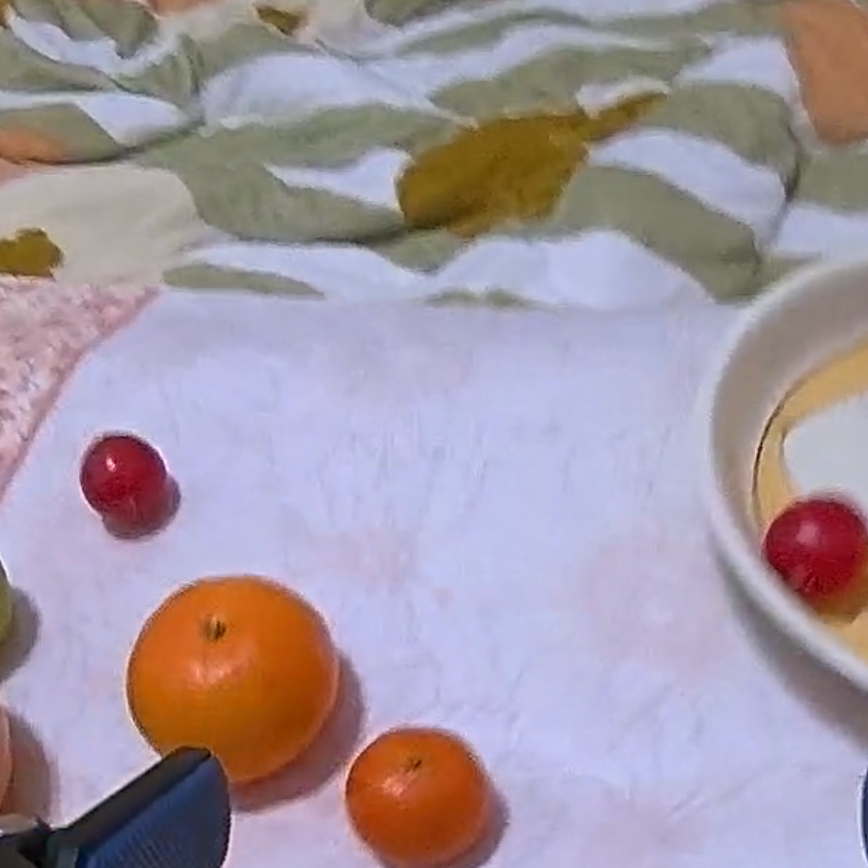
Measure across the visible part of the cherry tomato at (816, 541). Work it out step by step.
True span ≈ 2.8 cm
Opposite edges: (784, 509), (855, 581)
Span in the image = √((855 − 784)² + (581 − 509)²) = 101 px
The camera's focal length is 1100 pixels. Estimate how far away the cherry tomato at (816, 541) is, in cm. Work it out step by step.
Distance from the camera = focal length × true span / span in the image = 1100 × 2.8 / 101 = 30.5 cm
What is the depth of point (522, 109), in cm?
87.2
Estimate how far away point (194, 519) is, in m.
0.36
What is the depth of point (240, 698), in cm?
27.0
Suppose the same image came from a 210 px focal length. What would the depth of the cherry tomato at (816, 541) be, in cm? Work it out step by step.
Distance from the camera = focal length × true span / span in the image = 210 × 2.8 / 101 = 5.8 cm
